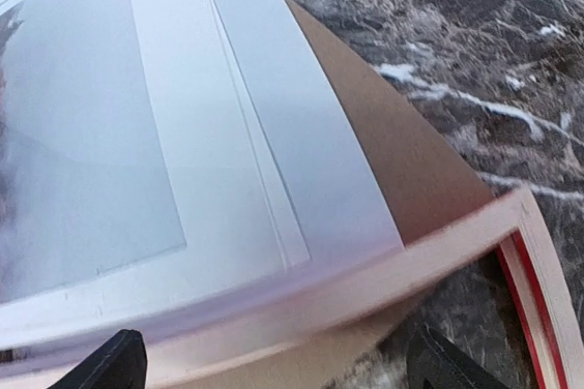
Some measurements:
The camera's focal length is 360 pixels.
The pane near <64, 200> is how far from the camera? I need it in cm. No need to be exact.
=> ~17 cm.
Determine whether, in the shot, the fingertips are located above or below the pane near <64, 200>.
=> Below.
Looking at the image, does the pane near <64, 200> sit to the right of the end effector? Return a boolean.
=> False
